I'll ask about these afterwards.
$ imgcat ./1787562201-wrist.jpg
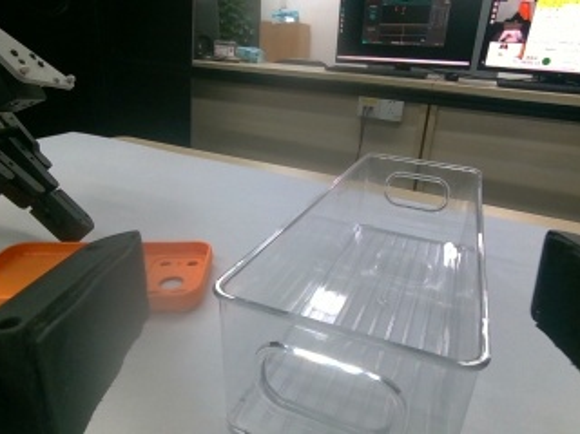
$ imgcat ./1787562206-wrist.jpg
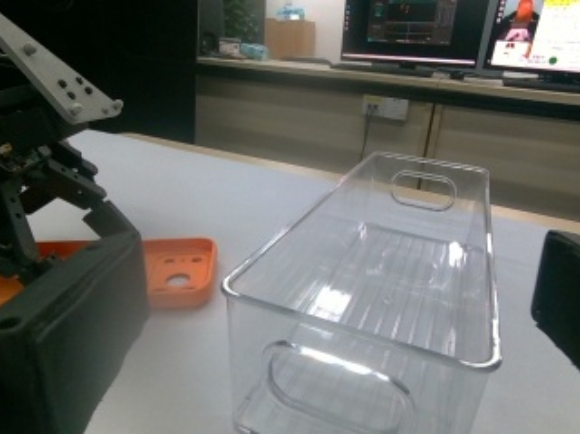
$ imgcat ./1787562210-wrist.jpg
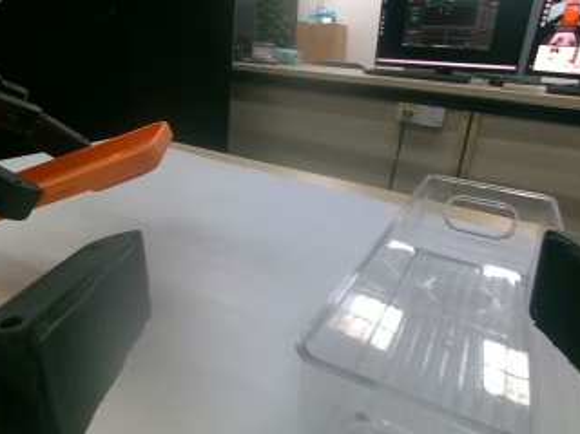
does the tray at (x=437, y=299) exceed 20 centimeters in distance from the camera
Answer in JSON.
{"answer": true}

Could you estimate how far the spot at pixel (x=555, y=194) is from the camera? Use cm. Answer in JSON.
{"answer_cm": 134.4}

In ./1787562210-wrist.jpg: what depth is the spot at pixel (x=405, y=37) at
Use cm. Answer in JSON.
{"answer_cm": 173.3}

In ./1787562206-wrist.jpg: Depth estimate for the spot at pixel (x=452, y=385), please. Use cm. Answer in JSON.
{"answer_cm": 12.0}

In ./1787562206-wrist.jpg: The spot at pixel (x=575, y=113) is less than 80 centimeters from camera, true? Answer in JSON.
{"answer": false}

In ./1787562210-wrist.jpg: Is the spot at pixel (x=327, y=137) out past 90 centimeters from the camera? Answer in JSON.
{"answer": true}

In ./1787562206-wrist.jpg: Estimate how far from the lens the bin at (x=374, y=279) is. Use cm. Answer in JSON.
{"answer_cm": 29.6}

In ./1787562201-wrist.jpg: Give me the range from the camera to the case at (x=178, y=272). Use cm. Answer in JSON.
{"answer_cm": 29.4}

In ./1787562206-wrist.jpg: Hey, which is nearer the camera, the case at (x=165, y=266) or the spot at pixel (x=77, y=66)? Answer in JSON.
{"answer": "case at (x=165, y=266)"}

